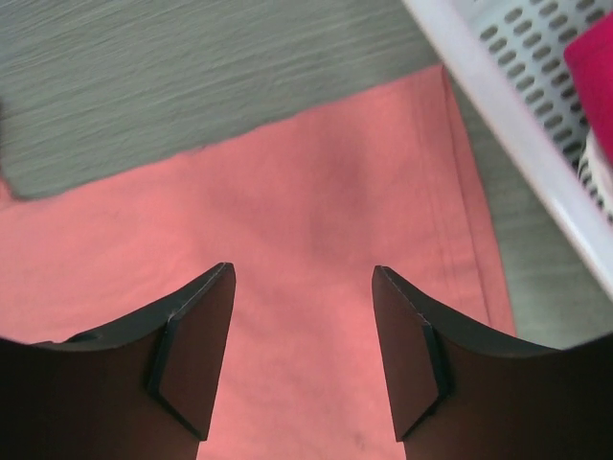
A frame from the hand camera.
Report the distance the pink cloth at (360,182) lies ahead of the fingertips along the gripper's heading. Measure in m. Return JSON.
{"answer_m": 0.110}

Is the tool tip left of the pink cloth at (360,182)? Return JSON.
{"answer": true}

